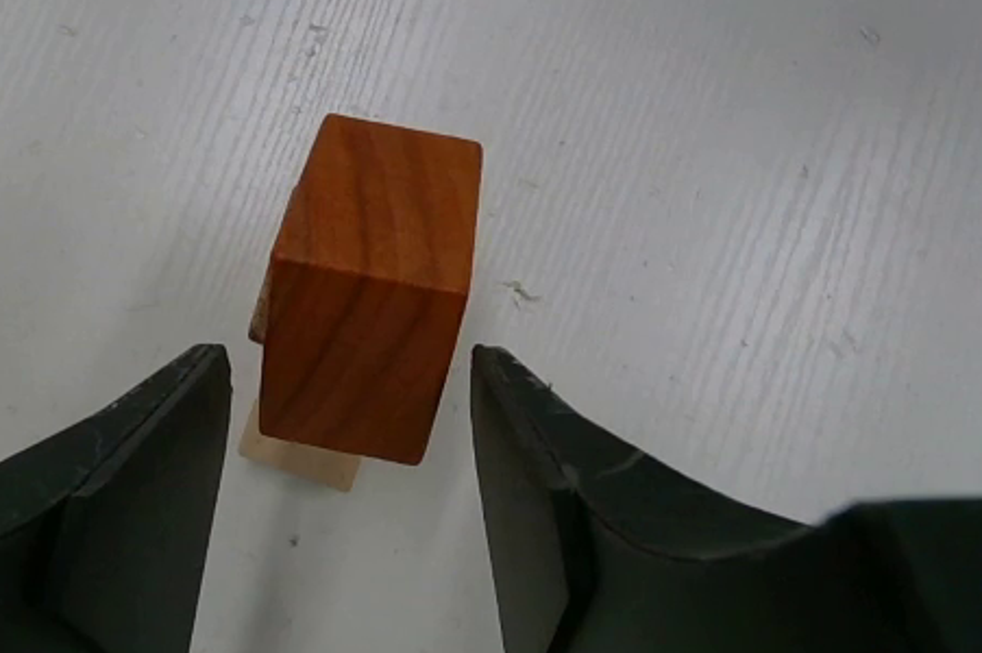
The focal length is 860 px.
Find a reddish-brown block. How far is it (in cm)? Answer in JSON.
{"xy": [366, 284], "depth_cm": 12.4}
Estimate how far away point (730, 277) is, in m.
0.23
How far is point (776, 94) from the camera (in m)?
0.23
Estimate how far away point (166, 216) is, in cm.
22.8
